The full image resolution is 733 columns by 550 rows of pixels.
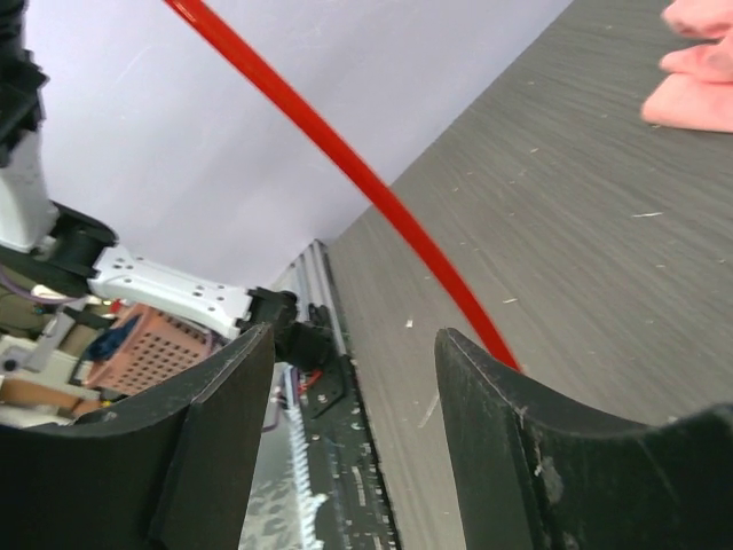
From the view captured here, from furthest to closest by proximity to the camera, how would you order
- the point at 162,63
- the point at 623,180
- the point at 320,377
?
the point at 162,63
the point at 320,377
the point at 623,180

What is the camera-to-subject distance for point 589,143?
52.7cm

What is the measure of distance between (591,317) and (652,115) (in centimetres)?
22.9

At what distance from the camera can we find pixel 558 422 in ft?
0.23

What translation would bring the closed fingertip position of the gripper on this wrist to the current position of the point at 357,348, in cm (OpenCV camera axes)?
(-0.1, 8.1, 49.9)

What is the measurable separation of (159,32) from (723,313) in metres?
0.79

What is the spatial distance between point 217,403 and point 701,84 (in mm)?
540

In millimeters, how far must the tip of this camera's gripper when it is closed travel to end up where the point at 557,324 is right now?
347

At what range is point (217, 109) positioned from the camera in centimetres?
76.2

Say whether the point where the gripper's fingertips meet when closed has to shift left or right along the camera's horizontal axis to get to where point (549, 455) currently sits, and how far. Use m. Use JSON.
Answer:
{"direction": "right", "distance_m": 0.028}

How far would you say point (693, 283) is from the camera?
1.198 feet

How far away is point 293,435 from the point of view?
0.65 metres

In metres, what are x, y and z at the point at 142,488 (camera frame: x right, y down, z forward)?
(-0.030, 0.029, 0.061)

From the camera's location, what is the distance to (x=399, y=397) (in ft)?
1.77

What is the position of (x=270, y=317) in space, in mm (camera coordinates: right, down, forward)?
(-121, 51, 609)

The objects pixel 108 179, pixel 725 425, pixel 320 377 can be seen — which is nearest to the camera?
pixel 725 425

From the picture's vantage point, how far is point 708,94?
0.42 meters

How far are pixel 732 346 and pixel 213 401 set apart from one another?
383mm

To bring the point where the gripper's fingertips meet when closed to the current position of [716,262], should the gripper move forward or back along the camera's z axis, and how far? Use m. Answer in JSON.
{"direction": "forward", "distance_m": 0.211}

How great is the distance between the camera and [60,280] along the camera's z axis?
0.55 meters

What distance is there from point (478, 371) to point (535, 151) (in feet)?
1.84

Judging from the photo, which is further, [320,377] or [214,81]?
[214,81]

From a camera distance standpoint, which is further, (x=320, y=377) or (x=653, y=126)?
(x=320, y=377)

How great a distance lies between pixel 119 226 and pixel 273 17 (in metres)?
0.47

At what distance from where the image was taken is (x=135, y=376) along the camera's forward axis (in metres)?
1.00

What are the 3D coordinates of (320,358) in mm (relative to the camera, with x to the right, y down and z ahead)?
(-60, 115, 668)

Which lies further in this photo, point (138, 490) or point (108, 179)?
point (108, 179)
